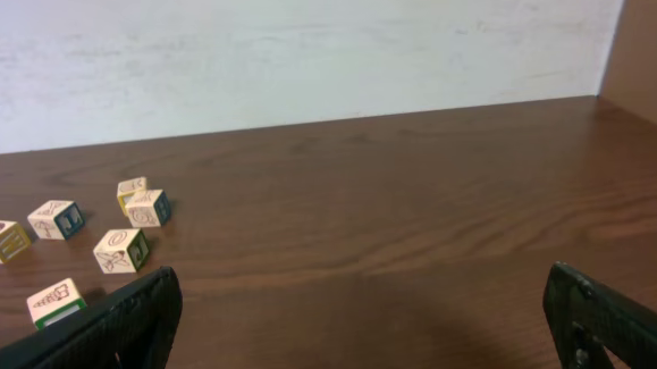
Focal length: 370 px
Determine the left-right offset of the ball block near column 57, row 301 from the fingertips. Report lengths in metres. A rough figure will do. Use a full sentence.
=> The off-center distance of the ball block near column 57, row 301 from the gripper centerline is 0.23 metres to the left.
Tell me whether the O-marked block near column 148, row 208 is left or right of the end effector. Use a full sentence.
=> Measured against the claw, the O-marked block near column 148, row 208 lies left.
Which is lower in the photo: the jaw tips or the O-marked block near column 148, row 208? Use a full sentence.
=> In the photo, the jaw tips appear lower than the O-marked block near column 148, row 208.
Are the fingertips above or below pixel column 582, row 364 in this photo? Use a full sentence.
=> The fingertips appear above pixel column 582, row 364 in the photo.
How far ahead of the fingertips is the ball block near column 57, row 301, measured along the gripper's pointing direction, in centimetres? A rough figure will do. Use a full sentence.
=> For the fingertips to be even with the ball block near column 57, row 301, the arm must advance 13 centimetres.
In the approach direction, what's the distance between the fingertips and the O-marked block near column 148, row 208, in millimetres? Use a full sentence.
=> The along-axis distance from the fingertips to the O-marked block near column 148, row 208 works out to 255 millimetres.
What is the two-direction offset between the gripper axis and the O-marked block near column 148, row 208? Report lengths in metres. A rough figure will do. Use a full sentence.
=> To center the O-marked block near column 148, row 208 on the tool axis, the gripper moves 0.22 metres to the left and 0.13 metres down.
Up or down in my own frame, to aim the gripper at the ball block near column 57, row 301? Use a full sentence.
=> In the gripper frame, the vertical direction toward the ball block near column 57, row 301 is down.
